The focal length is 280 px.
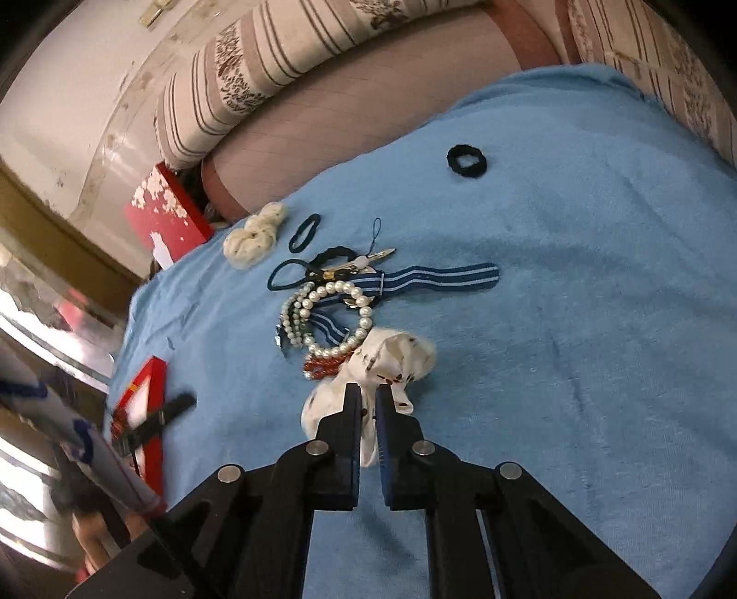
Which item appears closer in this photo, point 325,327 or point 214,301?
point 325,327

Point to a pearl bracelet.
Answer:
(341, 317)

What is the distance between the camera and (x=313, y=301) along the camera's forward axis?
25.1 cm

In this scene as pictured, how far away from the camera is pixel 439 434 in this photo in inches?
6.22

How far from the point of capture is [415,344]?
0.144 meters

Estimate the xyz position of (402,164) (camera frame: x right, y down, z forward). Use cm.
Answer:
(5.0, -19.7, 32.6)

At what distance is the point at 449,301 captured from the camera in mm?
199

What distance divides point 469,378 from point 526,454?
0.198 feet

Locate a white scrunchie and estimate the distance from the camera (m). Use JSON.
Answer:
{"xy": [390, 355], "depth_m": 0.133}

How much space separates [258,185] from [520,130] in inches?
19.07

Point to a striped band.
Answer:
(441, 277)

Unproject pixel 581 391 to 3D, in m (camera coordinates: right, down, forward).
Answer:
(0.122, 0.041, 0.120)

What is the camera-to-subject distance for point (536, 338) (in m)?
0.150

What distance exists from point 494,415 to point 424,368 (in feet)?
0.171

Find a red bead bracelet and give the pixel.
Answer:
(321,366)

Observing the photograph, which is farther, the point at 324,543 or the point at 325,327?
the point at 325,327

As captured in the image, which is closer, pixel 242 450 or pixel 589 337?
pixel 589 337

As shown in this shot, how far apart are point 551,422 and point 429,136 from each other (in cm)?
37.8

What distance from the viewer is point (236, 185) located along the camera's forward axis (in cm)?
51.2

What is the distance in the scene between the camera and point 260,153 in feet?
1.506

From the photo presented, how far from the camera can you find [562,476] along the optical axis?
4.12 inches
